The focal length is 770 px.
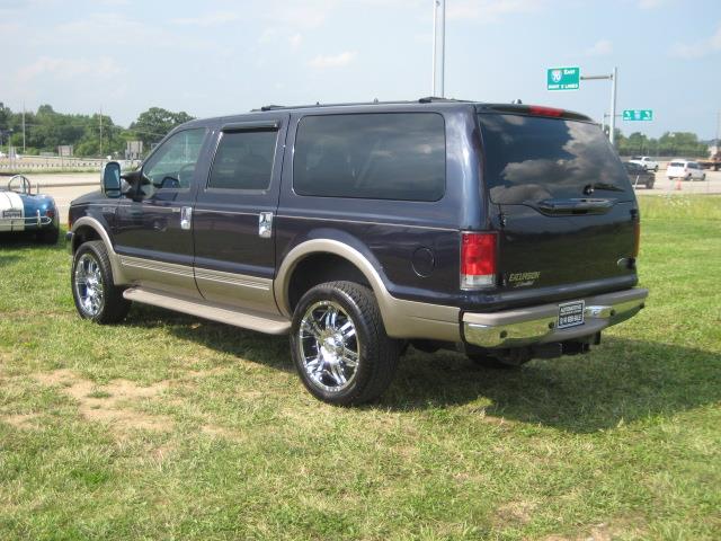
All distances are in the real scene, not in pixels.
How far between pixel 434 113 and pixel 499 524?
2365 mm

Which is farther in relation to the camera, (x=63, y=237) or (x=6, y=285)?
(x=63, y=237)

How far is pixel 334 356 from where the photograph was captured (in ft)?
16.4

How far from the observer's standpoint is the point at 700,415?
486cm

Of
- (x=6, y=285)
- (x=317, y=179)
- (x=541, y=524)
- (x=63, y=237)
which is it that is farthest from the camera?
(x=63, y=237)

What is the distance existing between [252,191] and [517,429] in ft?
8.15

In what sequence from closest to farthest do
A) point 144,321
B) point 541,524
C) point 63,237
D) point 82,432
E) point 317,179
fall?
point 541,524, point 82,432, point 317,179, point 144,321, point 63,237

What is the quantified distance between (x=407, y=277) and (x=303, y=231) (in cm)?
94

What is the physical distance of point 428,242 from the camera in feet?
14.3

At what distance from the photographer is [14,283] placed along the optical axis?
349 inches

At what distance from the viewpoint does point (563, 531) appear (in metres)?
3.36

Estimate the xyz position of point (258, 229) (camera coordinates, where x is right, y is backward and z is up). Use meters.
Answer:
(-0.71, -5.40, 0.29)

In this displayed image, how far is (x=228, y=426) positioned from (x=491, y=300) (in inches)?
67.3

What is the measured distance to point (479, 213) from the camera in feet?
13.9

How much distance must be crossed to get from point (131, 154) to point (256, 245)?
34.8 metres

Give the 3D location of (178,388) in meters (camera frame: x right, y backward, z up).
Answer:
(-1.24, -5.27, -0.80)

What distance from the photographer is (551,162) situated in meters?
4.71

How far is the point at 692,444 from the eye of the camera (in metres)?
4.32

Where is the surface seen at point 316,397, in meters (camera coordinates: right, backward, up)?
(-0.29, -5.06, -0.83)

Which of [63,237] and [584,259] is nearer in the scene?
[584,259]

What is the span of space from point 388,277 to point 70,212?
13.9ft

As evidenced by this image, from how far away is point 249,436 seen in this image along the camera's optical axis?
438 cm
